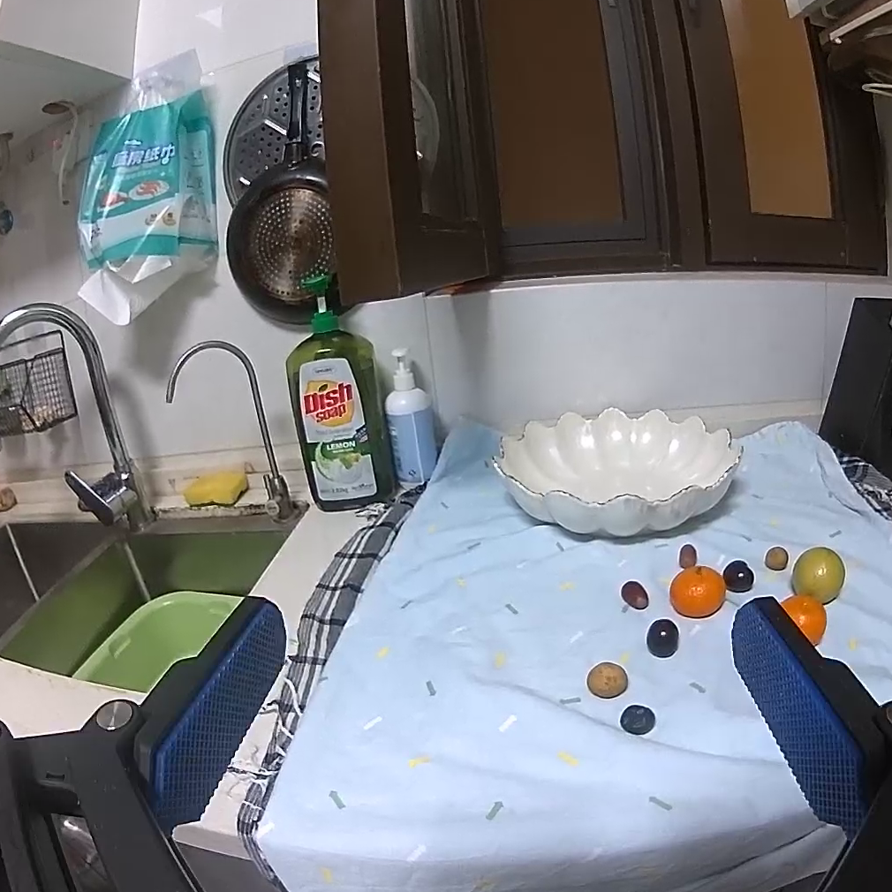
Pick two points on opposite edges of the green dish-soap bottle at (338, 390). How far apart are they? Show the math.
Actual size ≈ 10.9 cm
Opposite edges: (291, 399), (377, 384)
Size in pixels = √((377 - 291)² + (399 - 384)²) = 87 px
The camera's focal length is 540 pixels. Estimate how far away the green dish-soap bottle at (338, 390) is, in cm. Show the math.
Distance = focal length · actual size / size in pixels = 540 · 10.9 / 87 = 67.7 cm
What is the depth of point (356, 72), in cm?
36.7
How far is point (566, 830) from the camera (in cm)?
24.6
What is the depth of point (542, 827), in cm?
25.0
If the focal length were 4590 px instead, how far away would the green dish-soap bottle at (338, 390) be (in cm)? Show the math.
Distance = focal length · actual size / size in pixels = 4590 · 10.9 / 87 = 575.1 cm
